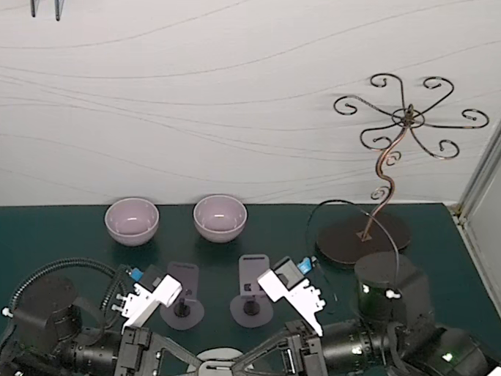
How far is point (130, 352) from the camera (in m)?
0.600
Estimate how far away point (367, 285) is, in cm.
55.2
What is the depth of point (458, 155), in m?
0.864
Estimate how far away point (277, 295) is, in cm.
60.3
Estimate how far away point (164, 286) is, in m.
0.651
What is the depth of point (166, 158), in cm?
115.9
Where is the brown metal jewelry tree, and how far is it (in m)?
(370, 235), 1.166 m
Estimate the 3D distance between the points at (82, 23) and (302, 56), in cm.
39.8
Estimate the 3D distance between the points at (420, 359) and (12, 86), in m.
0.863
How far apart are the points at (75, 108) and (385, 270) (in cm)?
74.0
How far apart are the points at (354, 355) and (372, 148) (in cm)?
44.0
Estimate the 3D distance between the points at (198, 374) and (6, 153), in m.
0.744
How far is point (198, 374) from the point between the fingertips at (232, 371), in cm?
4.0
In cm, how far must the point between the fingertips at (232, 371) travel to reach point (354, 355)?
13.8
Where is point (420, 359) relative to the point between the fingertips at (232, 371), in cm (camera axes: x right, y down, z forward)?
18.3, -2.9, -8.4
